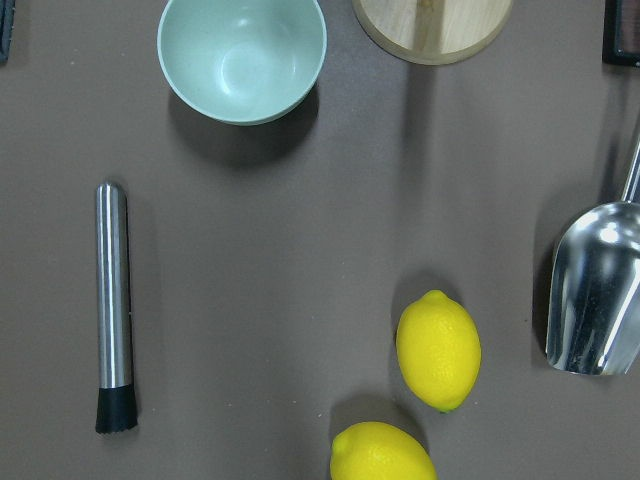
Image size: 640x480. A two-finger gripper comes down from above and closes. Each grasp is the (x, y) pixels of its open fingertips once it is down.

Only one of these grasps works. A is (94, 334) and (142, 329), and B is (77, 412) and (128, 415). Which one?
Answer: A

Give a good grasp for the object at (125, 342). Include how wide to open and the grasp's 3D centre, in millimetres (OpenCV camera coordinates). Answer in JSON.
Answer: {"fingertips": [[91, 304], [144, 301]], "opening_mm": 46, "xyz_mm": [-176, 56, 399]}

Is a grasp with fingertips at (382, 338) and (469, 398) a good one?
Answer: Yes

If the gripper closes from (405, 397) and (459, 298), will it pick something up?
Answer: Yes

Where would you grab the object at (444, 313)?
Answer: [[405, 397], [462, 299]]

